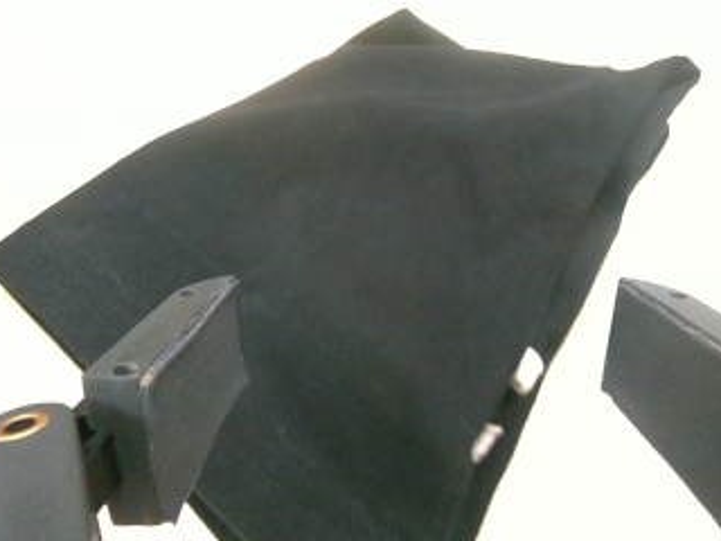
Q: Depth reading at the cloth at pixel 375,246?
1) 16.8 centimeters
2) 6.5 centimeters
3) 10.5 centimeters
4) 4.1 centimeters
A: 1
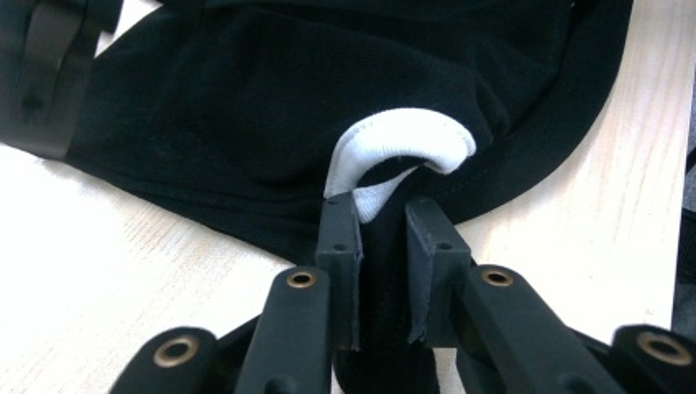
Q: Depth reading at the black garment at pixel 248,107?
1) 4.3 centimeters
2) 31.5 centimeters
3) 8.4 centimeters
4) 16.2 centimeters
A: 4
